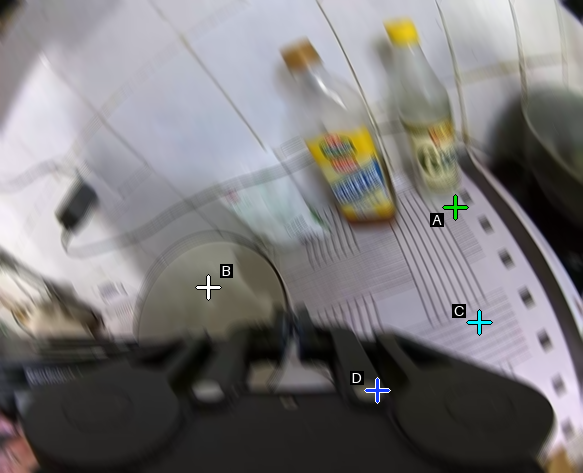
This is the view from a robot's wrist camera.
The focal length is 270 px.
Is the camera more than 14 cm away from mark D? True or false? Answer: False
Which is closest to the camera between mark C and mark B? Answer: mark B
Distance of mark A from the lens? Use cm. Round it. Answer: 33
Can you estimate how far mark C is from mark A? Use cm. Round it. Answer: 17
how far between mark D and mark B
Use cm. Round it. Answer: 16
